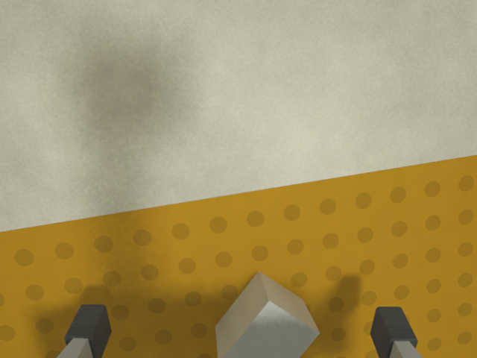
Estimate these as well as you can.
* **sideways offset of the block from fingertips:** 1 centimeter to the right.
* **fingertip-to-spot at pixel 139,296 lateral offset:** 4 centimeters to the left.
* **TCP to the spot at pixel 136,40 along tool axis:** 4 centimeters.
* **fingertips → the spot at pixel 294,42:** 10 centimeters.
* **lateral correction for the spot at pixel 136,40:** 4 centimeters to the left.
